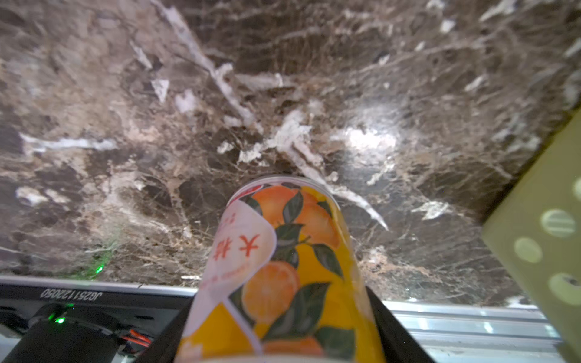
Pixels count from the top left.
Q1. How far away from the viewer does the spot at (x=167, y=242) sit?
(a) 26.8 cm (b) 12.3 cm
A1. b

Q2. How far away from the viewer does the spot at (x=521, y=245) sit?
(a) 8.9 cm (b) 12.5 cm (c) 17.5 cm (d) 24.6 cm
A2. a

Q3. How far away from the viewer does the spot at (x=260, y=142) sit?
(a) 8.7 cm (b) 17.7 cm
A3. a

